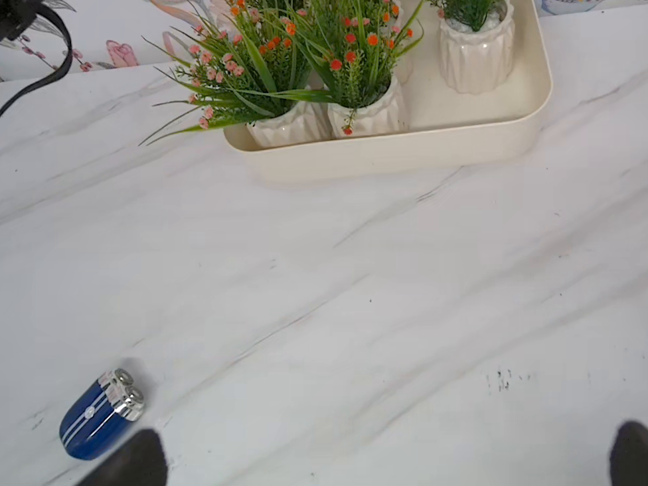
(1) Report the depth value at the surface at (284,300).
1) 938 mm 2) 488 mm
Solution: 2)
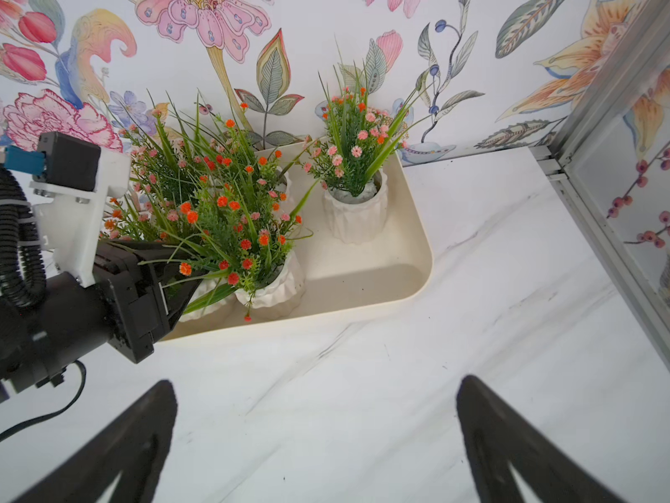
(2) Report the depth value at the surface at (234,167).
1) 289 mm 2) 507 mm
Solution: 1)
